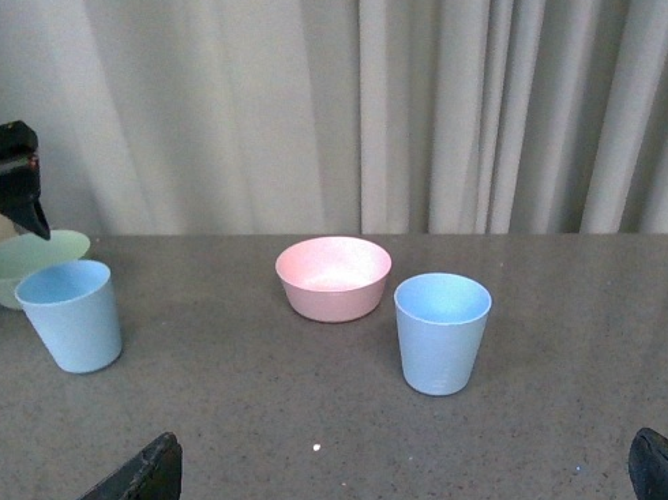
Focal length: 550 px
Checking alignment with the cup at (442, 307): does the arm go left or right?
=> Easy: right.
Compute the distance along the gripper's forward axis from the finger tips to the cup at (442, 307). Round it.
=> About 14 in along the axis.
